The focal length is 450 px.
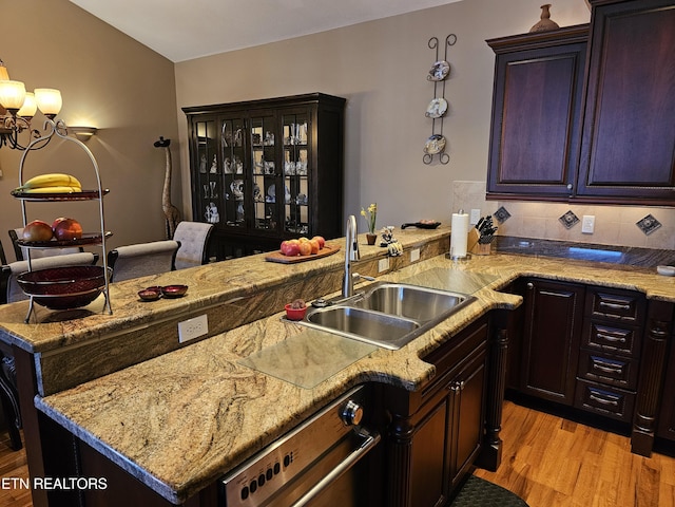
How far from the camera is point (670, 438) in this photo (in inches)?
93.1

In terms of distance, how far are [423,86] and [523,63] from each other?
98cm

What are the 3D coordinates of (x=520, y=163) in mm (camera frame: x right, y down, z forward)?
(1189, -586, 2898)

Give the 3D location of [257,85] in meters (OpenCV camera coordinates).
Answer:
(-0.83, -1.76, 4.66)

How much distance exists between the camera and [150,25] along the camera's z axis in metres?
4.65

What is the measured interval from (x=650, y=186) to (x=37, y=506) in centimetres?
311

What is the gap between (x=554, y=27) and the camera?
277 cm

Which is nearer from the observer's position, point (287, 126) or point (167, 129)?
point (287, 126)

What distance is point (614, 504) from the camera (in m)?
2.05

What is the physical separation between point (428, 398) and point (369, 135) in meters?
2.85

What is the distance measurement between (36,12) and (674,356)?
18.7 feet

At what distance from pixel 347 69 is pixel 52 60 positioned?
2.90 m

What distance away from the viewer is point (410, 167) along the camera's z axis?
379cm

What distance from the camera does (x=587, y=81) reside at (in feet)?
8.45

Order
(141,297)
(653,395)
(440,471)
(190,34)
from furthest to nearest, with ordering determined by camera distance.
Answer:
(190,34)
(653,395)
(440,471)
(141,297)

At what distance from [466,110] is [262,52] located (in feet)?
7.53

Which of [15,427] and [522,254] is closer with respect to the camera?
[15,427]

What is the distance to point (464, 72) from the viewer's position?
341 centimetres

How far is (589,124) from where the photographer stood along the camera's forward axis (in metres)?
2.61

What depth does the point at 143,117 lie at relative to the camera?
5.16 meters

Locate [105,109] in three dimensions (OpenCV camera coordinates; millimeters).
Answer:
(-2505, -1558, 4828)

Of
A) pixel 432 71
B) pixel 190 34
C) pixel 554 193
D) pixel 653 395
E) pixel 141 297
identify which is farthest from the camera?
pixel 190 34

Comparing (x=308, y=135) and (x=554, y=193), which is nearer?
(x=554, y=193)
